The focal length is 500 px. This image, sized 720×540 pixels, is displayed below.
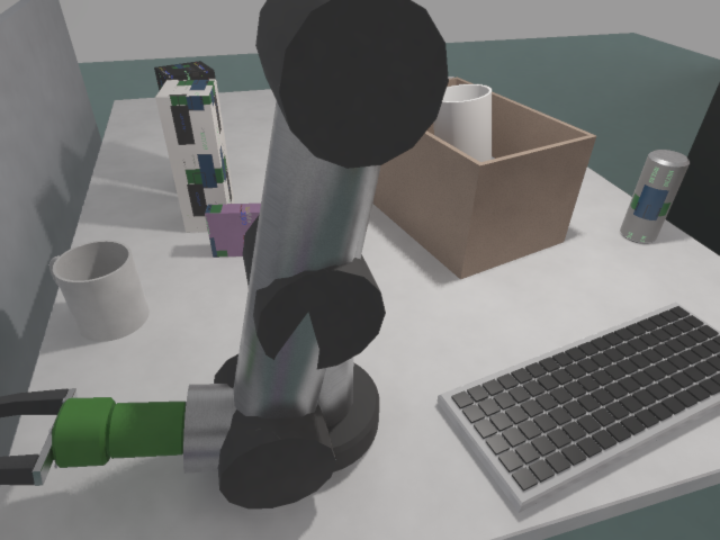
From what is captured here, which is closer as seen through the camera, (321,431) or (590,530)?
(321,431)

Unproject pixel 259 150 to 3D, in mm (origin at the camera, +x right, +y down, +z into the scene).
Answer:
(-206, -246, 1034)

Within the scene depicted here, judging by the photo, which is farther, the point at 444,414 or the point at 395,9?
the point at 444,414

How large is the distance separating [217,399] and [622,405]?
0.395 m

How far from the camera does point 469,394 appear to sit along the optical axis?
51.7 cm

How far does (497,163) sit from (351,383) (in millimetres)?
325

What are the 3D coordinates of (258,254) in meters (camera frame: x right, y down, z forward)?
(-0.070, -0.010, 0.349)

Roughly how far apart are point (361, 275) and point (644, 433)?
0.340m

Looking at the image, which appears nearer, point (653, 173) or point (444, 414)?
point (444, 414)

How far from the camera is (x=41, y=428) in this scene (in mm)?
495

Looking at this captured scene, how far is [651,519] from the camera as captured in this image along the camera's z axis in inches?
48.54

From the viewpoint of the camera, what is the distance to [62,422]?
0.385 metres

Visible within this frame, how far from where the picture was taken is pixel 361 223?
343 mm

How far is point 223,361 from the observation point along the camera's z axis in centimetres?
56.8

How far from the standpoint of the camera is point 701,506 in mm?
1260

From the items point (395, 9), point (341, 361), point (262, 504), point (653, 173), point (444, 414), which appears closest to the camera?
point (395, 9)

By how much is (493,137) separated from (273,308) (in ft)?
2.033

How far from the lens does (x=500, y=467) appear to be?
0.453m

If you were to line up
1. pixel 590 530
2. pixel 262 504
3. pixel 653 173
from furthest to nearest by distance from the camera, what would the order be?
pixel 590 530 → pixel 653 173 → pixel 262 504

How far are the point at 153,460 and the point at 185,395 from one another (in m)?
0.076

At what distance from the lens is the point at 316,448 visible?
0.399m

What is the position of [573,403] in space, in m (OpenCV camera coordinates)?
(0.214, 0.134, 0.507)

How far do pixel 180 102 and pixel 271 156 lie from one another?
1.358ft
